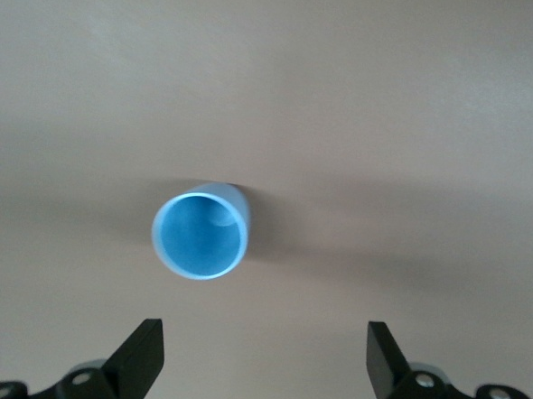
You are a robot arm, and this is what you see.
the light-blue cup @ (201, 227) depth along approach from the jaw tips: 22.8 centimeters.
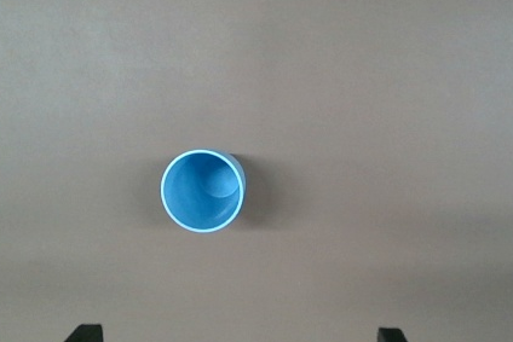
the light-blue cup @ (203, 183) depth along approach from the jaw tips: 38.2 centimeters.
